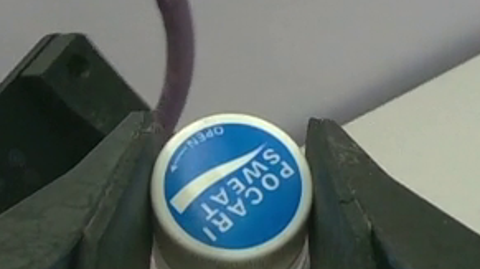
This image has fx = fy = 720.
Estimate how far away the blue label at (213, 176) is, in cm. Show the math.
Real size ≈ 2.4 cm
Endpoints: (171, 155), (292, 215)
Size in pixels = sqrt((292 - 171)^2 + (215 - 155)^2) = 135 px
Distance = focal length * real size / size in pixels = 720 * 2.4 / 135 = 12.8 cm
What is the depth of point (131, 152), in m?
0.12
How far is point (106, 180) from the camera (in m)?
0.11
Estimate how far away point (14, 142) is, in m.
0.22
